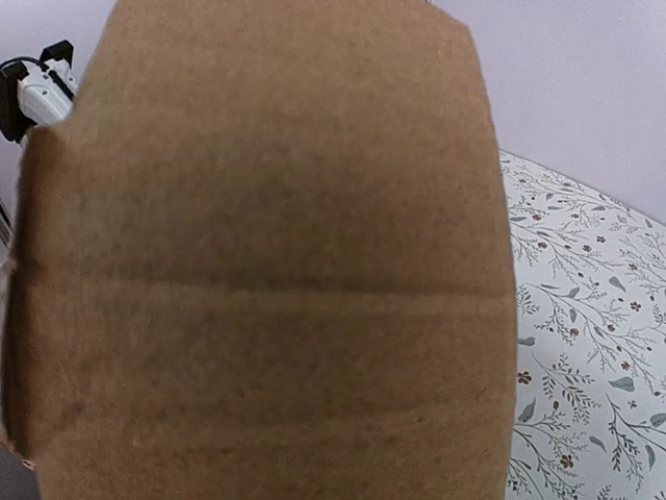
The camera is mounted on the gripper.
- the spot at pixel (555, 403) distance to camera: 11.4 inches.
- the spot at pixel (572, 223) camera range: 19.4 inches.
- viewer distance to the spot at pixel (613, 401): 10.5 inches.
